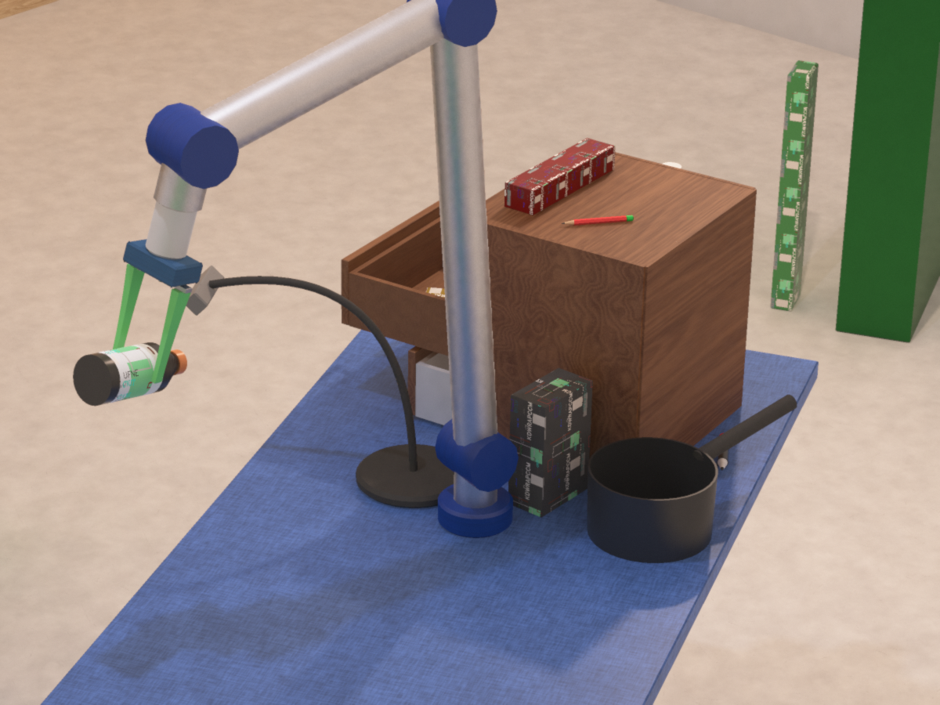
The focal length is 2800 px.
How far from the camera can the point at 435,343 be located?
3.884m

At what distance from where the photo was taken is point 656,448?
3.728 metres

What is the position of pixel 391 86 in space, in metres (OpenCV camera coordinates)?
(-0.202, -0.682, 7.170)

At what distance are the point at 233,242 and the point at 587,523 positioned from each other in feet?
8.975

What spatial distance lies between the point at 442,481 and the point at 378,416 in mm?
237

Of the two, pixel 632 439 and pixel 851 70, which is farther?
pixel 851 70

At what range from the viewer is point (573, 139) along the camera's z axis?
22.561 feet

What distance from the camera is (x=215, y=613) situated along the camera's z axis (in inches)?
137.44

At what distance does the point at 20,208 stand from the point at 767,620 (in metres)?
2.326

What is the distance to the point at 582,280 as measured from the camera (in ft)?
12.104

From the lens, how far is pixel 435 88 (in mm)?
3394

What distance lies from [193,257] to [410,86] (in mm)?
1159

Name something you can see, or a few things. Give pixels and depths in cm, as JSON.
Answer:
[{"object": "pot", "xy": [661, 479], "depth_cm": 374.6}]

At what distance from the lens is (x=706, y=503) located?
11.860 ft

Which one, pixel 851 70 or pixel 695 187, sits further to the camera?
pixel 851 70

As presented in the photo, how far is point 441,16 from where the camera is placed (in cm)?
331.1

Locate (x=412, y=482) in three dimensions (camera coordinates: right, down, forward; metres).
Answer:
(-0.077, 0.174, 3.762)

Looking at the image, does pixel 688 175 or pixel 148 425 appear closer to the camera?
pixel 688 175
